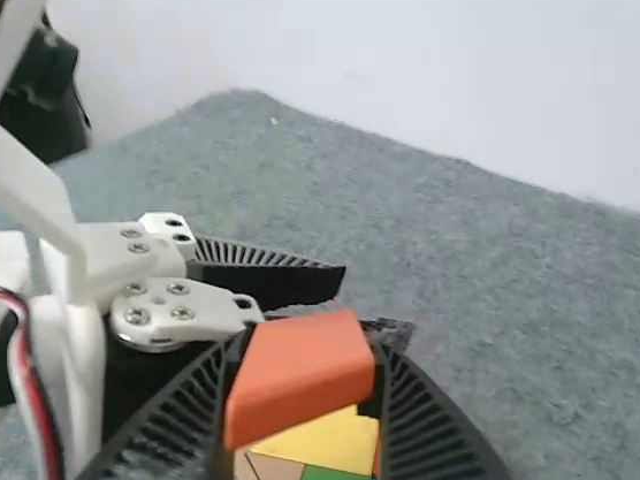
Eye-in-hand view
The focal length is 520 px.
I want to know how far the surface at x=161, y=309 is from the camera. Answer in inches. 5.4
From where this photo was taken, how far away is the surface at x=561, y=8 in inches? 15.6
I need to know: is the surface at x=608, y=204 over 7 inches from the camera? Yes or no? Yes.
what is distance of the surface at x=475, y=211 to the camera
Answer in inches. 17.6
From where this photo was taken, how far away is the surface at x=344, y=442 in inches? 11.0
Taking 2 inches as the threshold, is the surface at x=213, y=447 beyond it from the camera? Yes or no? Yes.
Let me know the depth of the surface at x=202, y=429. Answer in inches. 3.6
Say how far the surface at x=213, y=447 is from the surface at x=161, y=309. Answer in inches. 2.2
